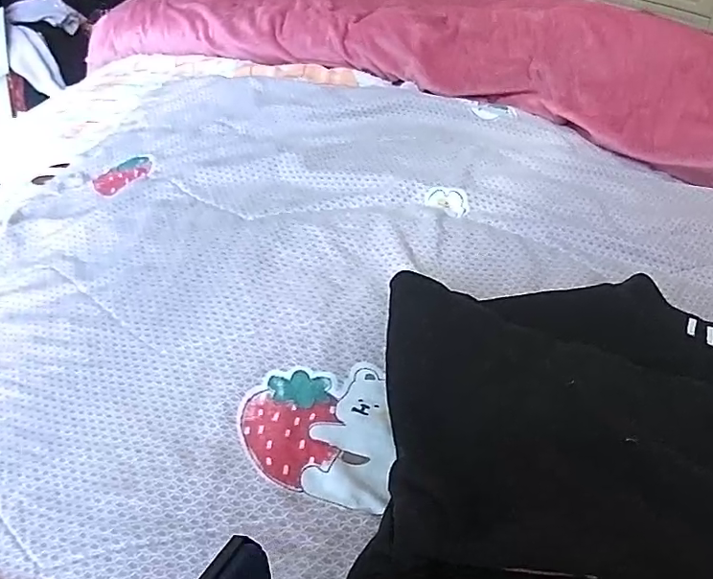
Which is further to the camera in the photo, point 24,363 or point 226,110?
point 226,110

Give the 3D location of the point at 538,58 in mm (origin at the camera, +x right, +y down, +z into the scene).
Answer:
(190, -269, 616)

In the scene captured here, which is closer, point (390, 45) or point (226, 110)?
point (226, 110)

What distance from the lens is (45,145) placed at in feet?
1.96

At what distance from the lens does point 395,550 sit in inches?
7.77

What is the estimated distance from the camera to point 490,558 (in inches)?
7.38

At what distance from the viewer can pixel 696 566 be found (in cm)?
17.9

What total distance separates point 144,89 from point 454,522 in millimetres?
716

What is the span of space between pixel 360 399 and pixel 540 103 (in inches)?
17.58

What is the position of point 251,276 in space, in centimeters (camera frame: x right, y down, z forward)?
(-6.5, -0.9, 36.2)

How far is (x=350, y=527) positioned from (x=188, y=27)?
0.82m

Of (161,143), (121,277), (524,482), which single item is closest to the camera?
(524,482)

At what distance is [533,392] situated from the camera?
0.25 m

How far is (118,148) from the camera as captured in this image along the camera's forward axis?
537 mm

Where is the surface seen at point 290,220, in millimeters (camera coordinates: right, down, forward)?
(-47, -49, 413)

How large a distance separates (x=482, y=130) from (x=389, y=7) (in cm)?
32.3

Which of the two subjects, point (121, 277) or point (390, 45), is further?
point (390, 45)

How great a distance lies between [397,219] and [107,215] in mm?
221

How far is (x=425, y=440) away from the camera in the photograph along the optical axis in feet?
0.77

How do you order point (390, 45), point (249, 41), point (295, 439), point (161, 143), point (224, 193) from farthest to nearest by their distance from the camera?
1. point (249, 41)
2. point (390, 45)
3. point (161, 143)
4. point (224, 193)
5. point (295, 439)

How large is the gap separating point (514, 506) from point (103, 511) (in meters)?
0.17

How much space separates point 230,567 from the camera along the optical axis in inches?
3.85

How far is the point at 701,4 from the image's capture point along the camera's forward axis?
85.45 inches
